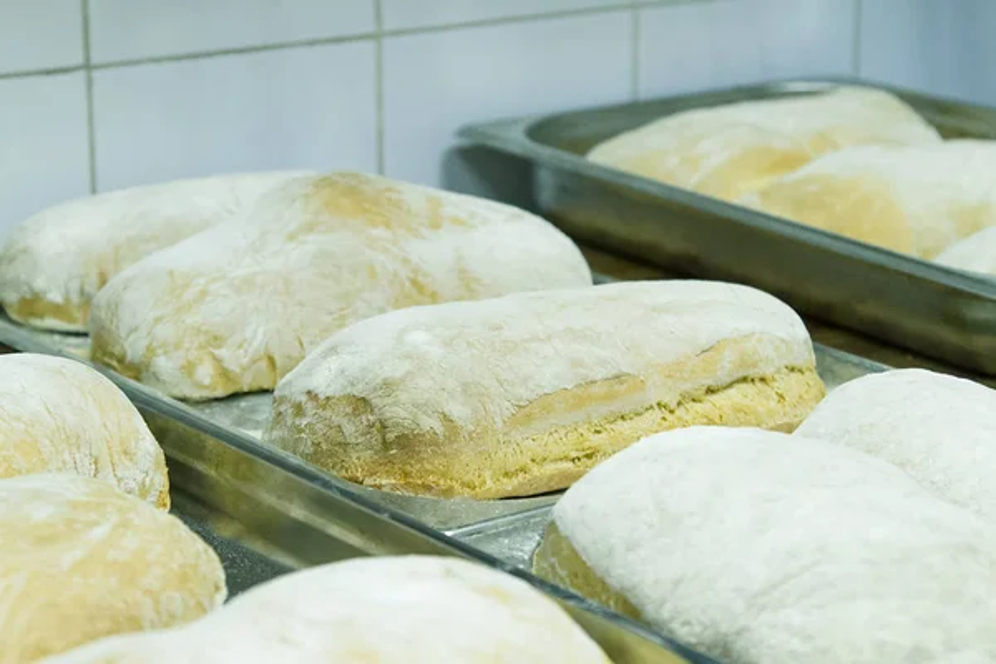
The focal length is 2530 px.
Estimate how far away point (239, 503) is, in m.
1.146
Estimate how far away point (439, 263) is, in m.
1.362
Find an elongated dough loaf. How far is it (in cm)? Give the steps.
Position in the image: (540, 385)
Endpoints: (271, 425), (809, 346)
Size in the image = sqrt((809 - 271)^2 + (425 - 346)^2) = 544 px
Physical size: about 26.0 cm
Depth = focal length * physical size / size in the image = 2530 * 26.0 / 544 = 120.9 cm
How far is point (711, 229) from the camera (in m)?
1.501
